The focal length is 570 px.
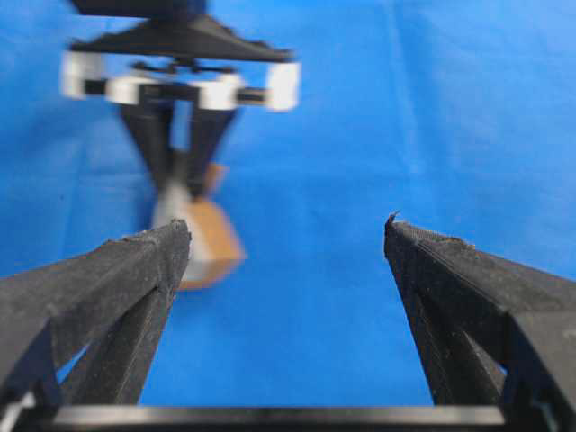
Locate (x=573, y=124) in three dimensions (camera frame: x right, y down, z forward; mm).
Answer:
(227, -67, 438)

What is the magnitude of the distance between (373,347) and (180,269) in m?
0.236

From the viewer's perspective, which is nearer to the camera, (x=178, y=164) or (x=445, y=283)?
(x=445, y=283)

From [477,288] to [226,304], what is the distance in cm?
30.2

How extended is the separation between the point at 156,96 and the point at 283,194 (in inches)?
5.49

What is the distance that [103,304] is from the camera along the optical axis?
10.9cm

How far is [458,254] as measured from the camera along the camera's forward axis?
0.124 meters

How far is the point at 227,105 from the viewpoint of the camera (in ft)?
1.051

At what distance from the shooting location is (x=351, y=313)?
14.96 inches

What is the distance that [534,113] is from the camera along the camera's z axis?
1.466 ft

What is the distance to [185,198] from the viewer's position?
13.54 inches

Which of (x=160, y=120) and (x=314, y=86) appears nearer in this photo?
(x=160, y=120)

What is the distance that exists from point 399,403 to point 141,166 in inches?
10.35

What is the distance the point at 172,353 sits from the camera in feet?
1.240

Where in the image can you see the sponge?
[211, 238]

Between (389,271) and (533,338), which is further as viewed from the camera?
(389,271)

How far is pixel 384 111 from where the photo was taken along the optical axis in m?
0.463

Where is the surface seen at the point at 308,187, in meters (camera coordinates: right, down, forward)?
(0.023, -0.019, 0.433)
